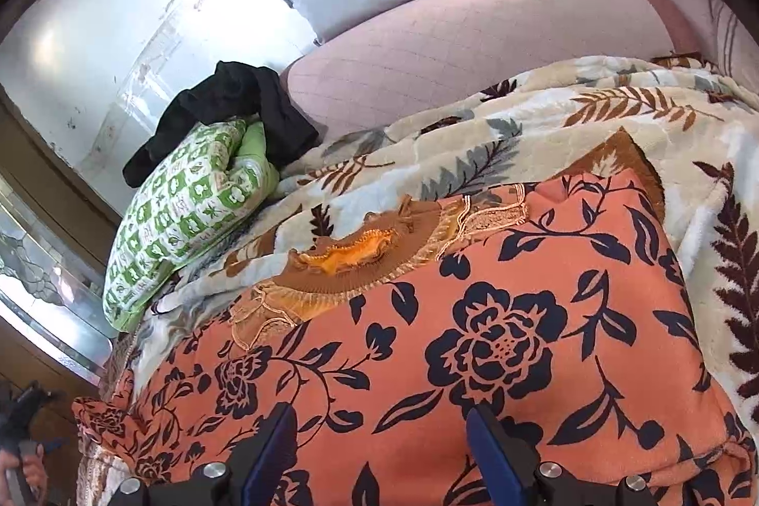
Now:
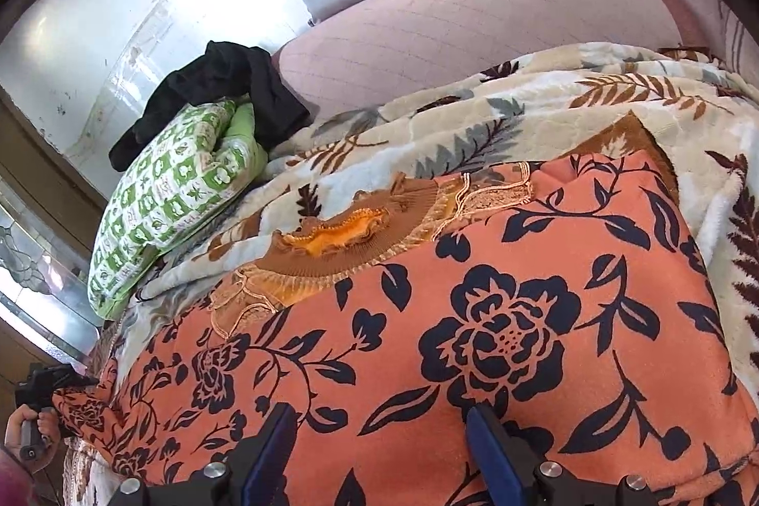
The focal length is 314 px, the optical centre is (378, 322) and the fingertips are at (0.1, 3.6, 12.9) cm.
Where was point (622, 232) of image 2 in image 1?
[606, 249]
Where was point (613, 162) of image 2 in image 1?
[601, 182]
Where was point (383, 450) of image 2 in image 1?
[394, 445]
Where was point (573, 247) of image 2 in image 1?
[562, 264]
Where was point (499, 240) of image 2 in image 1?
[496, 259]
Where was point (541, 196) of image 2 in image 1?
[534, 217]
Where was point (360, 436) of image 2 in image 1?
[374, 434]
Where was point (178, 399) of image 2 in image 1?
[201, 406]
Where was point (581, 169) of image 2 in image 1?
[571, 190]
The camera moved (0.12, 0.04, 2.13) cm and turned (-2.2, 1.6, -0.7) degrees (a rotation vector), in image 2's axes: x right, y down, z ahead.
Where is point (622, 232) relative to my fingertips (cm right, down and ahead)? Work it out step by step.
In image 1: (606, 249)
Lens distortion: too large to triangulate
Estimated depth ≈ 11.2 cm
Right of the camera ≈ 11.7 cm
Down from the camera ≈ -4.3 cm
From the fingertips = (right, down, depth) - fingertips = (11.7, -4.3, 11.2) - (0.1, 3.6, 12.9) = (11.6, -7.9, -1.7) cm
Between the fingers? no
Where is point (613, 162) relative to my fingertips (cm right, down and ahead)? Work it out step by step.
In image 1: (601, 182)
Lens distortion: too large to triangulate
Estimated depth ≈ 12.9 cm
Right of the camera ≈ 14.0 cm
Down from the camera ≈ -9.5 cm
From the fingertips = (right, down, depth) - fingertips = (14.0, -9.5, 12.9) - (0.1, 3.6, 12.9) = (13.9, -13.1, 0.0) cm
Between the fingers? no
